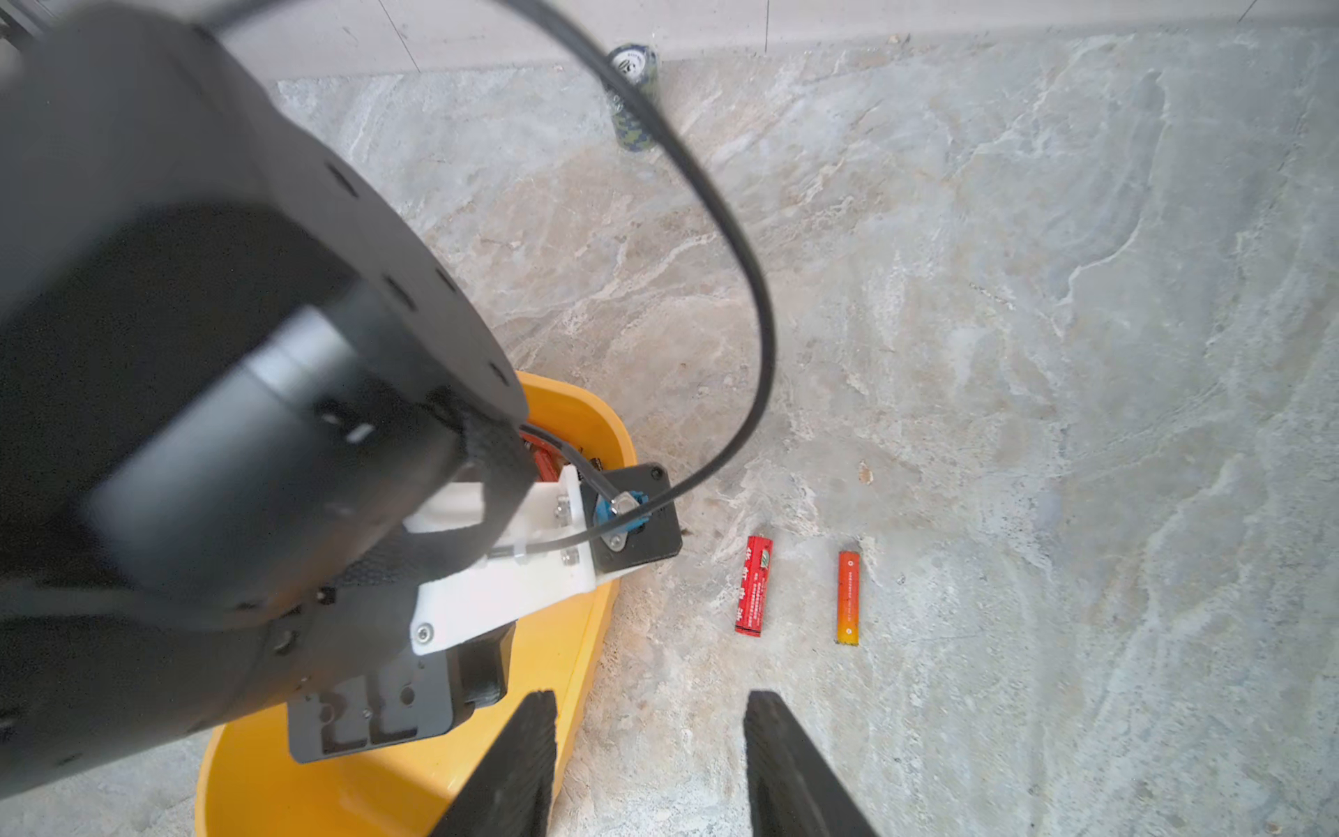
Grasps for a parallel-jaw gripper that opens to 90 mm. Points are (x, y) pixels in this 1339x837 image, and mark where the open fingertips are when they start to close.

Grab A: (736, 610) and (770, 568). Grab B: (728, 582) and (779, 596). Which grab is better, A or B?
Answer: B

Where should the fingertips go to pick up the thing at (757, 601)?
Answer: [[723, 578], [787, 592]]

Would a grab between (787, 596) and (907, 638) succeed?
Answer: Yes

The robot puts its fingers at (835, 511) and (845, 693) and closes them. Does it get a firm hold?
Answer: Yes

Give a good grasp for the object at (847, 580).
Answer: [[815, 592], [878, 603]]

